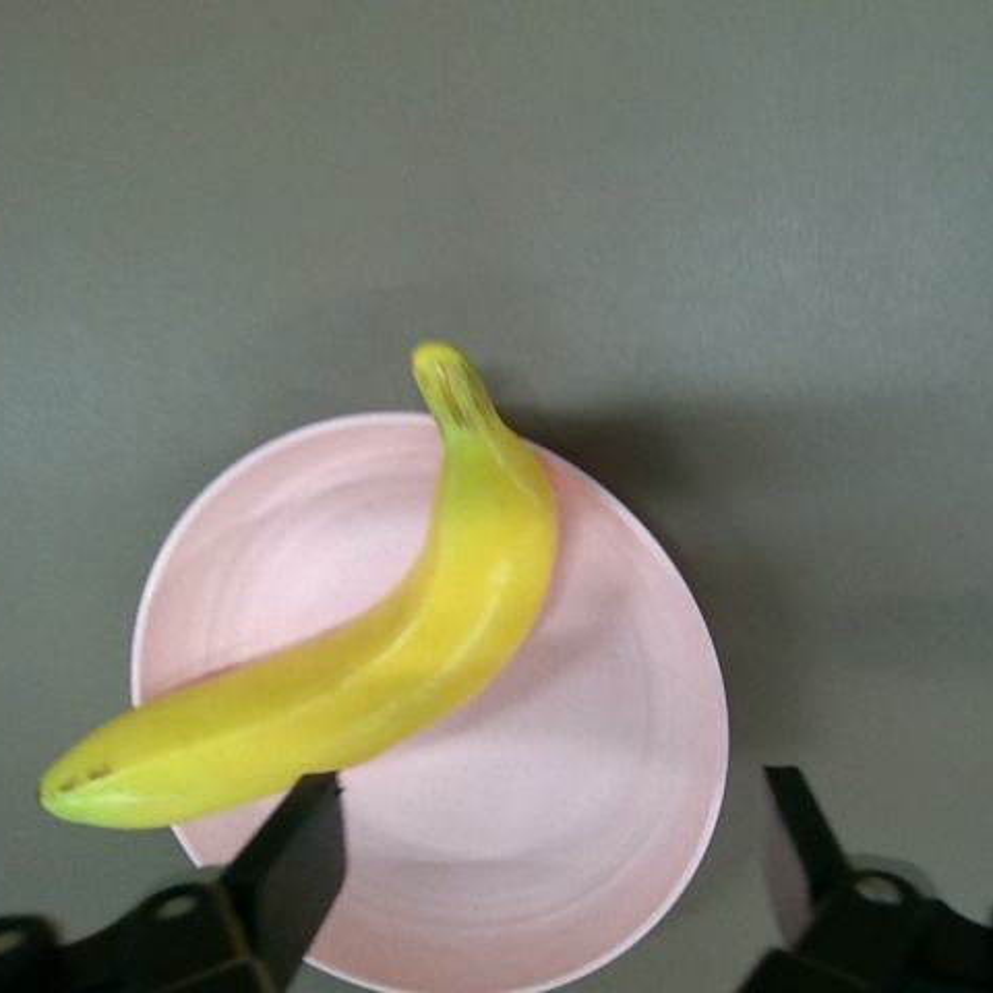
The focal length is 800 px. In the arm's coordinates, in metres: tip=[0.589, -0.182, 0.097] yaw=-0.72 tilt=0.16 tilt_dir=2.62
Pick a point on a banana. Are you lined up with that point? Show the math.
Banana: pixel (334, 675)
Spot straight below the gripper: (615, 641)
Gap right in the image ~ -0.080 m
Gap up in the image ~ -0.003 m
Image right, in the arm's axes = (cos(yaw), sin(yaw)) = (cos(-0.72), sin(-0.72)) = (0.752, -0.659)
Image up, in the arm's axes = (-sin(yaw), cos(yaw)) = (0.659, 0.752)
Move = gap right * image right + gap up * image up = -0.080 * (0.752, -0.659) + (-0.003) * (0.659, 0.752) = (-0.062, 0.050) m
Target = tip + move = (0.589, -0.182) + (-0.062, 0.050) = (0.527, -0.132) m
Distance to move = sqrt((-0.062)**2 + 0.050**2) = 0.080 m
Lined up (within 0.02 m)? 0.080 >= 0.02, so no
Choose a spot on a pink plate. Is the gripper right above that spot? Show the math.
Pink plate: pixel (559, 830)
Spot straight below the gripper: (615, 641)
Gap right in the image ~ -0.021 m
Gap up in the image ~ -0.069 m
Image right, in the arm's axes = (cos(yaw), sin(yaw)) = (cos(-0.72), sin(-0.72)) = (0.752, -0.659)
Image up, in the arm's axes = (-sin(yaw), cos(yaw)) = (0.659, 0.752)
Move = gap right * image right + gap up * image up = -0.021 * (0.752, -0.659) + (-0.069) * (0.659, 0.752) = (-0.061, -0.038) m
Target = tip + move = (0.589, -0.182) + (-0.061, -0.038) = (0.528, -0.220) m
Distance to move = sqrt((-0.061)**2 + (-0.038)**2) = 0.072 m
Lined up (within 0.02 m)? 0.072 >= 0.02, so no
